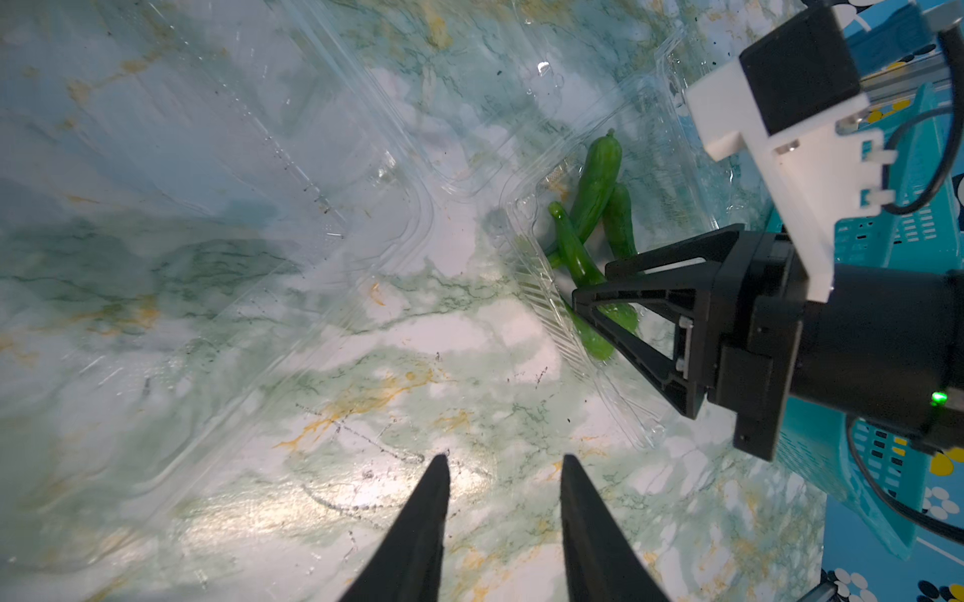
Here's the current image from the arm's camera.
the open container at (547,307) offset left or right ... right by 3.3 centimetres
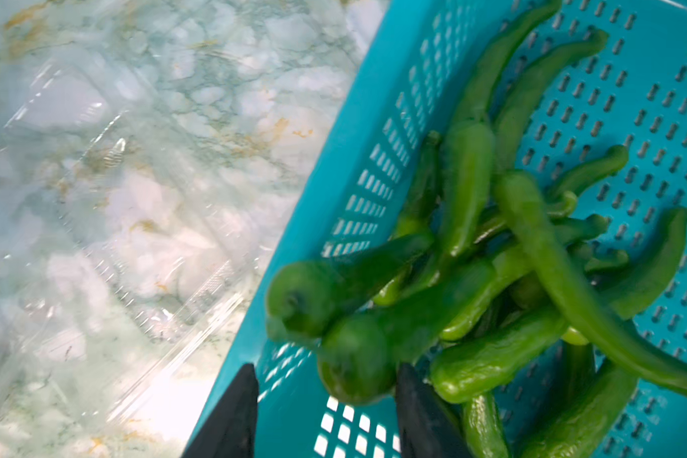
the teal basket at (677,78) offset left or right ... right by 20.1 centimetres
